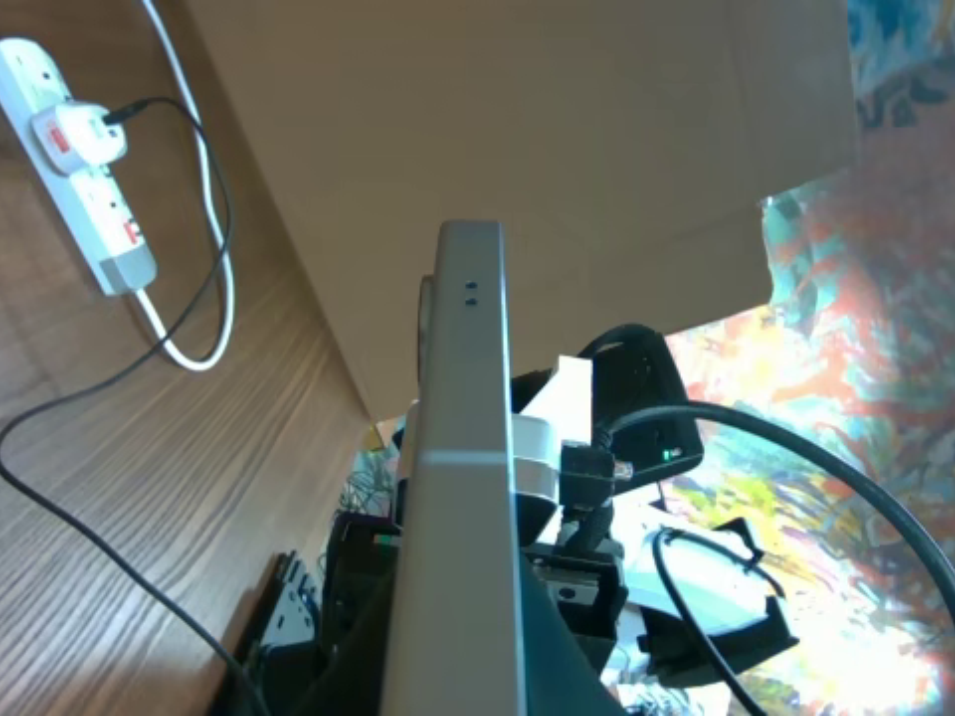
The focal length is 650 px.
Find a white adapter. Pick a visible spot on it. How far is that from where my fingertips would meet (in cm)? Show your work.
Where the fingertips would meet: pixel (460, 587), depth ≈ 9.5 cm
White adapter: pixel (56, 122), depth ≈ 47.5 cm
Ahead = object depth - fingertip depth = 47.5 - 9.5 = 38.0 cm
Right of the fingertips ≈ -30.4 cm
Down from the fingertips ≈ -21.0 cm
Distance = √(ahead² + right² + down²) = √(38.0² + (-30.4)² + (-21.0)²) = 53.0 cm
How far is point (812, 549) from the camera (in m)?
2.93
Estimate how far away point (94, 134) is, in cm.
49.2
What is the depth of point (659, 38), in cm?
82.8
